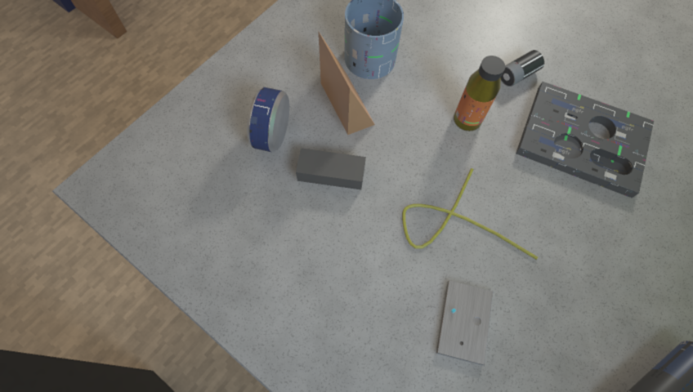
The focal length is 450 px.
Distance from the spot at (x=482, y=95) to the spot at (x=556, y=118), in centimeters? About 14.7 centimetres.
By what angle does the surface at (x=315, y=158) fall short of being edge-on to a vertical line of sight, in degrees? About 90°.
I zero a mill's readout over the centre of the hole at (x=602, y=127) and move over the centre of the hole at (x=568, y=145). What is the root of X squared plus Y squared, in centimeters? About 6.4 centimetres.
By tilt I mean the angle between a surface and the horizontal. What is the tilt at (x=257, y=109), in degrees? About 17°.
